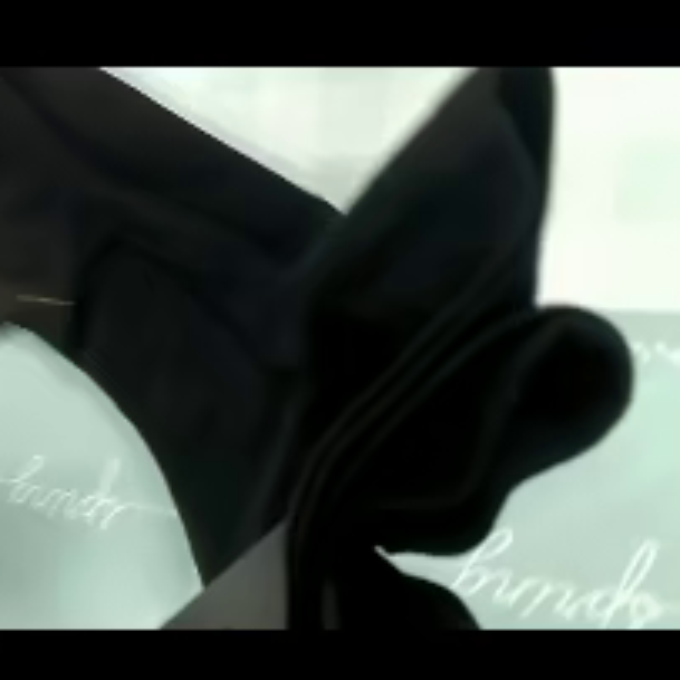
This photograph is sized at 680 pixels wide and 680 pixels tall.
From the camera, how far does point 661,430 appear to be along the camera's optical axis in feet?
1.201

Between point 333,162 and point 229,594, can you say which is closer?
point 229,594

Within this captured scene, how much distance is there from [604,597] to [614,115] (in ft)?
0.755

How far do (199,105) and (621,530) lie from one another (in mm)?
340

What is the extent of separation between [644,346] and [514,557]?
0.398 feet

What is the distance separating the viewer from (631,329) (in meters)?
0.373

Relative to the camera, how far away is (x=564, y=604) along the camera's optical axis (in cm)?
37.6

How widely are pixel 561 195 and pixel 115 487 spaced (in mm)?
321

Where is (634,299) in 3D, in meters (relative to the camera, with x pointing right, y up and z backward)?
(0.139, 0.019, -0.373)

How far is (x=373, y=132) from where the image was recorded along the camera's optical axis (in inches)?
16.92

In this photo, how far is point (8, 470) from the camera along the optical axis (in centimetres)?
53.0

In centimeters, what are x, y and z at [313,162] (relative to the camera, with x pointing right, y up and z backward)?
(-1.5, 10.1, -44.4)

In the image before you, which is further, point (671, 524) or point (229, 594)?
point (671, 524)

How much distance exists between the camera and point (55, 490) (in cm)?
51.1

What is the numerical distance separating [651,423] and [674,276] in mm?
69

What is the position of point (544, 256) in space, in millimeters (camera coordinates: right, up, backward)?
(101, 41, -390)

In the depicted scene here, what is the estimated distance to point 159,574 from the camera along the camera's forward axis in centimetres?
46.8

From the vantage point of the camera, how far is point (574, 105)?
38.7cm

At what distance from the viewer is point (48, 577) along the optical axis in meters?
0.503

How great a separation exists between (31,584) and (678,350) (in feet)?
1.396
